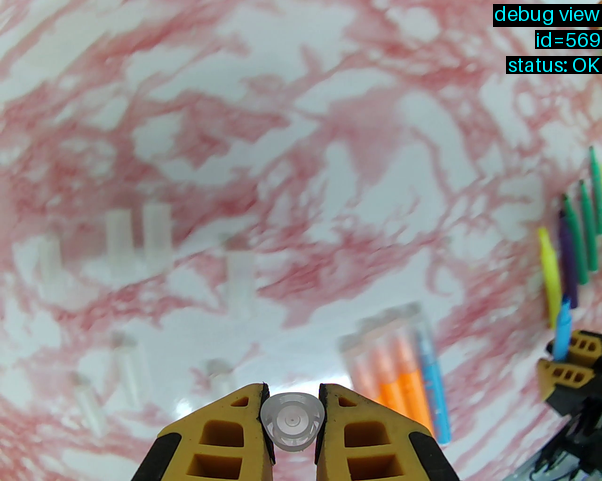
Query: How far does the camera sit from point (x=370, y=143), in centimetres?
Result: 18 cm
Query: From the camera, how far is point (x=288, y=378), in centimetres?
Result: 18 cm
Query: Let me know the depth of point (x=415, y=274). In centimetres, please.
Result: 20 cm
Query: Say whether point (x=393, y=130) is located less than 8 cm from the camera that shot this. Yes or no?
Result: No
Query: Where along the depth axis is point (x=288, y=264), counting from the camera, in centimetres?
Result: 18 cm
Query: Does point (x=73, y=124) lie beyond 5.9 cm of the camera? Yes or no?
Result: Yes
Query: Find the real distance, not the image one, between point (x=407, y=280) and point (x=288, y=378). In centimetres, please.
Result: 10 cm
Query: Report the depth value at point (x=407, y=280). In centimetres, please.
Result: 19 cm
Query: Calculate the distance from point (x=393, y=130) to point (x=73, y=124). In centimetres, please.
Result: 20 cm
